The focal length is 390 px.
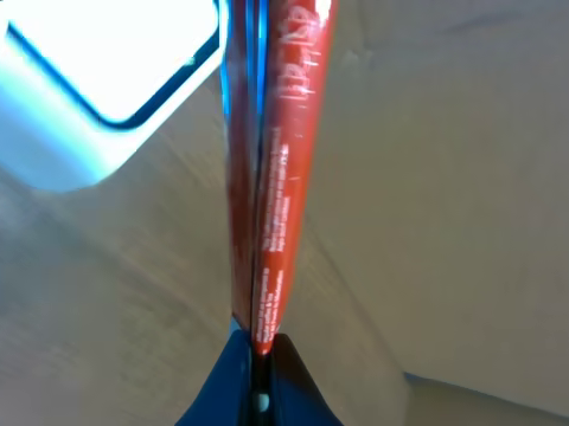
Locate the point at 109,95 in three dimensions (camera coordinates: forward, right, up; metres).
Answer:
(0.161, -0.075, 0.051)

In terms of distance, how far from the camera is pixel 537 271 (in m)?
0.383

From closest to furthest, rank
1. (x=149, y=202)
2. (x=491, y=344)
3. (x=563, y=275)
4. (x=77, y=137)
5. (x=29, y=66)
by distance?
(x=29, y=66) < (x=77, y=137) < (x=149, y=202) < (x=563, y=275) < (x=491, y=344)

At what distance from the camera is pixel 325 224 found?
0.452 m

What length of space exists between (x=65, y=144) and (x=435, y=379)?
75.8 centimetres

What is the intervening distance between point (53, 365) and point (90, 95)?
5.83 inches

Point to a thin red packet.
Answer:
(275, 178)

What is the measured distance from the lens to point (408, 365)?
0.712 m

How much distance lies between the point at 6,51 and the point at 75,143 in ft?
0.134

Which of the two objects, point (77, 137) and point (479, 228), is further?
point (479, 228)

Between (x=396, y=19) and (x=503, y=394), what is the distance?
0.679 meters

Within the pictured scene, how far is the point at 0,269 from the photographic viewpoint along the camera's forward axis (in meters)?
0.182

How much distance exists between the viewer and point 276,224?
7.1 centimetres

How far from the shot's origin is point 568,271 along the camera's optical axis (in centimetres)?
36.7

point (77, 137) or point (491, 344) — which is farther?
point (491, 344)

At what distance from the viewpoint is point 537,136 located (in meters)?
0.269

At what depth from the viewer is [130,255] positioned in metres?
0.242

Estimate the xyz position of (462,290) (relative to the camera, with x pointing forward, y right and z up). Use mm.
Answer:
(458, 208, -91)
